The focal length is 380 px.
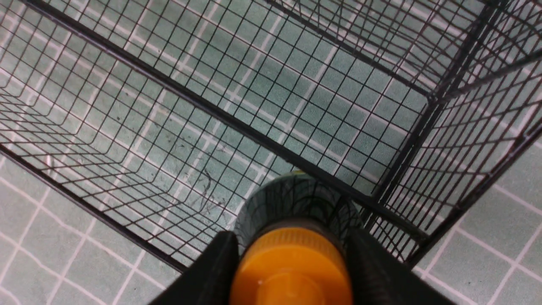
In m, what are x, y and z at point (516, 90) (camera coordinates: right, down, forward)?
(0.175, -0.047, 0.275)

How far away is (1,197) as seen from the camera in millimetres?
309

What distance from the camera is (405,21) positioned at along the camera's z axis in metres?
0.276

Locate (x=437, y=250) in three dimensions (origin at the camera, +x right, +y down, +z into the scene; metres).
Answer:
(0.119, 0.067, 0.274)

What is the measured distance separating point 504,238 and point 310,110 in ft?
0.552

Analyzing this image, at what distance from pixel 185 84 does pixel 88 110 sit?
0.080 m

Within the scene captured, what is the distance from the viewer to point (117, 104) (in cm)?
29.8

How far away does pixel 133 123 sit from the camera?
29.6 cm

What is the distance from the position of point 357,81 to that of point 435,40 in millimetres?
61

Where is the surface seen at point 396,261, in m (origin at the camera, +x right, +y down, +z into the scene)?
(0.031, 0.026, 0.096)

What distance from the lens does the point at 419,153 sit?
0.923 feet

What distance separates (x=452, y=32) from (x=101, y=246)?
30.6cm

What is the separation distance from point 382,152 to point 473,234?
0.088 metres

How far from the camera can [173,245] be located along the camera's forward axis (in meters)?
0.295

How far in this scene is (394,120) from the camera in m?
0.279

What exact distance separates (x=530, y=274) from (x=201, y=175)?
251 millimetres

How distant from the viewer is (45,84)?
30.4 centimetres

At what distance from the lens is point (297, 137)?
0.284 m
